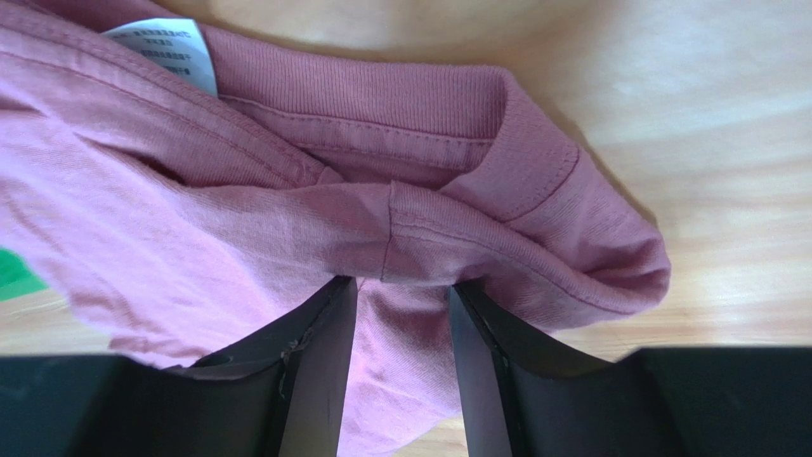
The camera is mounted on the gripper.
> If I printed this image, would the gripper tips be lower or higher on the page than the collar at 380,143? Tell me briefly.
In the image, the gripper tips appear lower than the collar at 380,143.
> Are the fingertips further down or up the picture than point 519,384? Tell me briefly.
In the picture, the fingertips appear further up.
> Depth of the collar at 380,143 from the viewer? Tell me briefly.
It's 11.1 cm away.
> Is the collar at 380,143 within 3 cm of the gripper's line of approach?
No.
